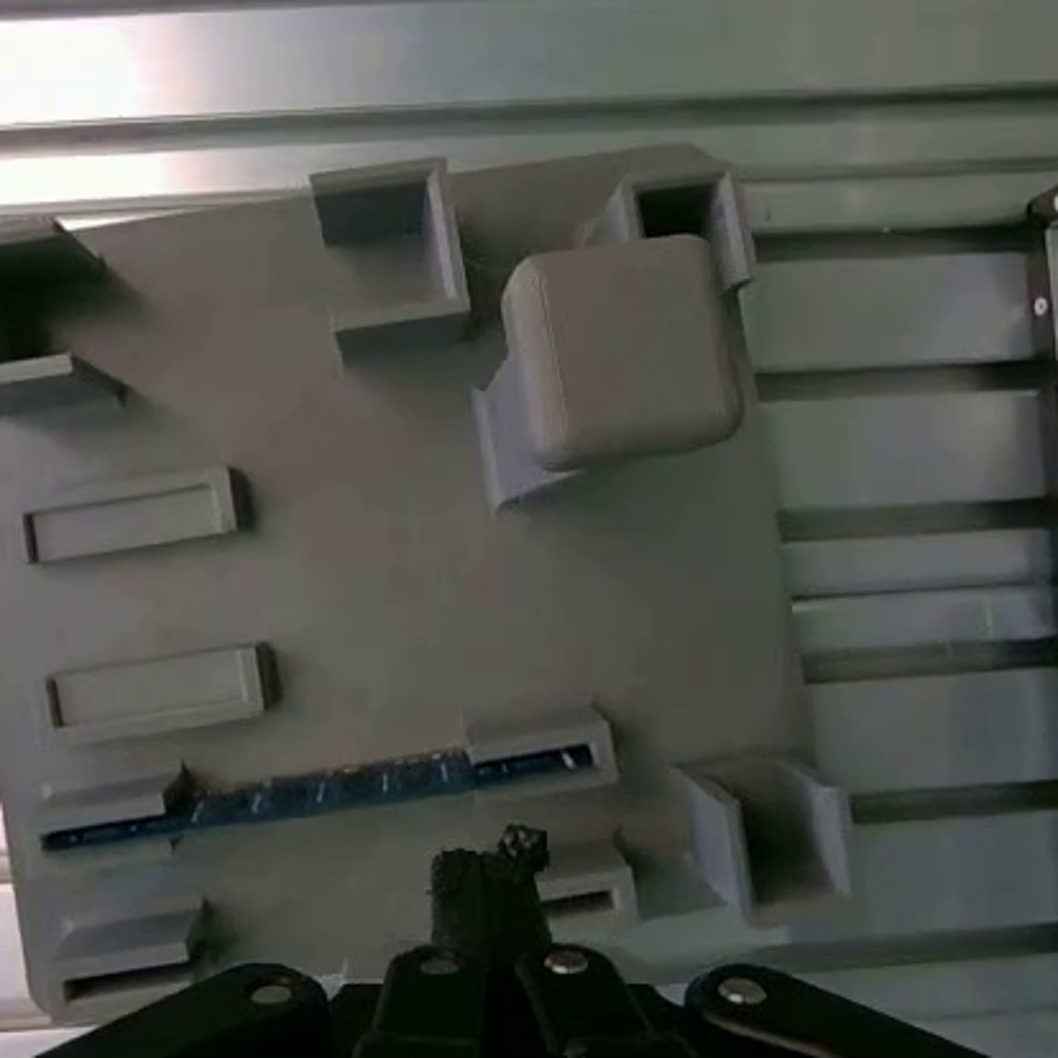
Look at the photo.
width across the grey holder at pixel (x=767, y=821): 4.0 cm
